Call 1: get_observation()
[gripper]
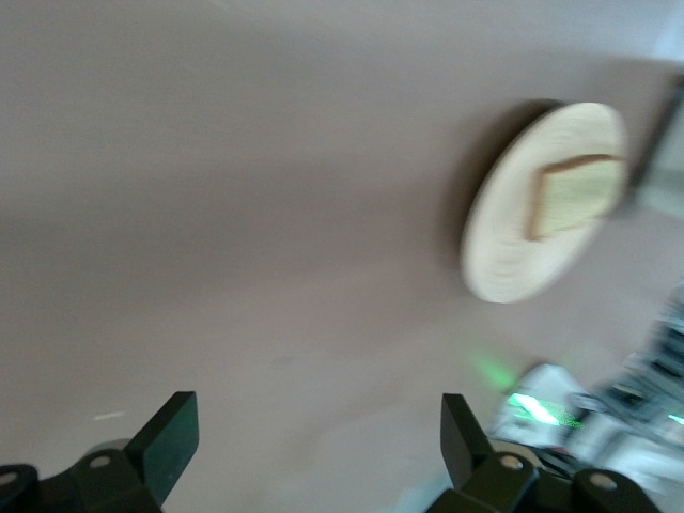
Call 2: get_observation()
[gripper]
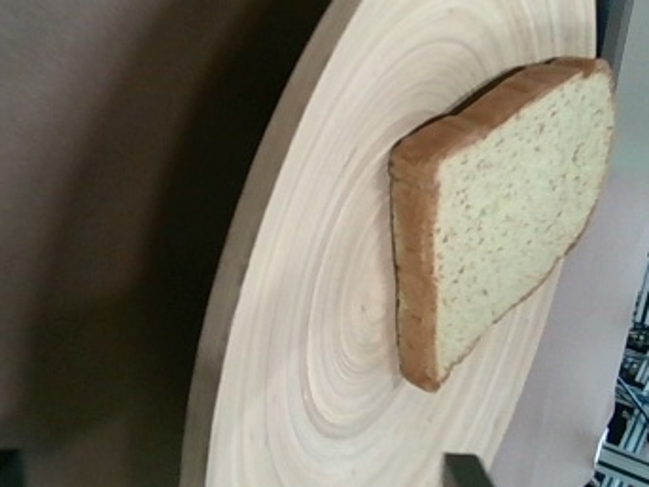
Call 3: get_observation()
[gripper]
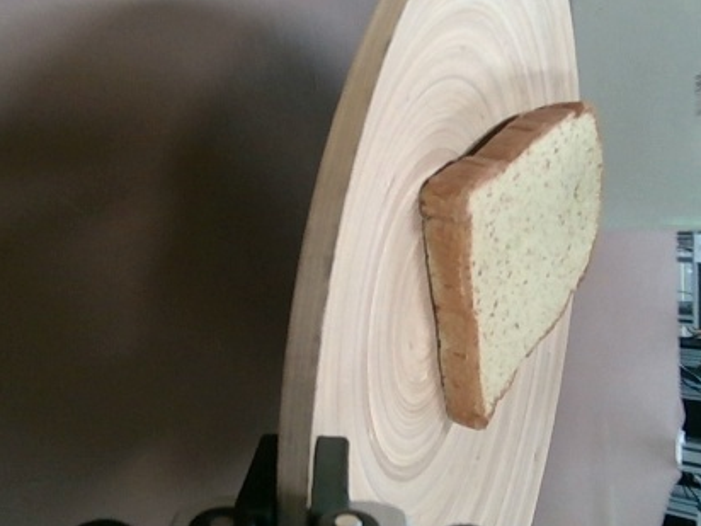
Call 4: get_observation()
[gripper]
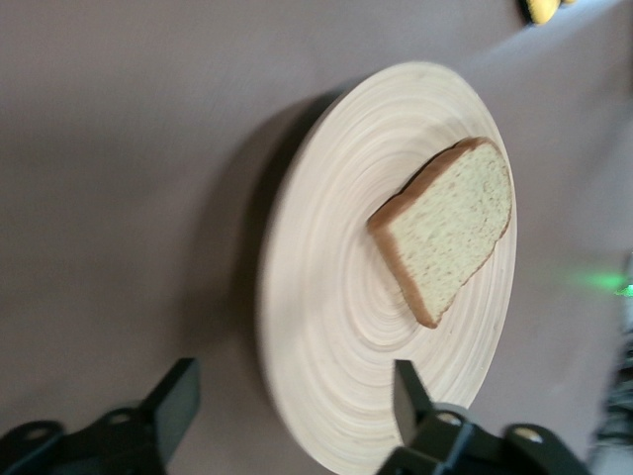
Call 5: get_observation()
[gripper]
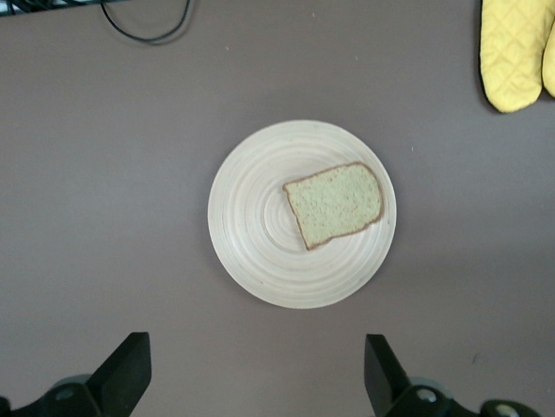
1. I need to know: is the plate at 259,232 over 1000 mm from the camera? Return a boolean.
false
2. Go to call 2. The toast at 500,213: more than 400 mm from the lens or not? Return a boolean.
false
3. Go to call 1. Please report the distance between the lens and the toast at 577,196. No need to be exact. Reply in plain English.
Maybe 595 mm.
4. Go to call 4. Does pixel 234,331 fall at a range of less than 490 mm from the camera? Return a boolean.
true
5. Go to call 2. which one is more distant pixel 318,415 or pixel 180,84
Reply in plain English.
Pixel 318,415 is farther.
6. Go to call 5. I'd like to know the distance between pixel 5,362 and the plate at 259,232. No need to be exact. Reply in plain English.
Approximately 515 mm.
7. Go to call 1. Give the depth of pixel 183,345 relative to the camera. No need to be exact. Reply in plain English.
It's roughly 423 mm from the lens.
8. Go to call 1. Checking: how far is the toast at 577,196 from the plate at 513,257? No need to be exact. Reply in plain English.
Straight line: 124 mm.
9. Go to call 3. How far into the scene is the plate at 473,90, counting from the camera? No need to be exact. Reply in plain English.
Looks like 246 mm.
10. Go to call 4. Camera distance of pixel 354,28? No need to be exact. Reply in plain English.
Close to 280 mm.
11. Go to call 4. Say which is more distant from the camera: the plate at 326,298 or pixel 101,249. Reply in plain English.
The plate at 326,298 lies farther out.
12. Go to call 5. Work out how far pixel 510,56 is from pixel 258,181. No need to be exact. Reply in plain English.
About 463 mm, straight-line.
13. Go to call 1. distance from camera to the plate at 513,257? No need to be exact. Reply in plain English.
The camera is 621 mm from the plate at 513,257.
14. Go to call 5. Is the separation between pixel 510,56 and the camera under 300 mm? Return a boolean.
false
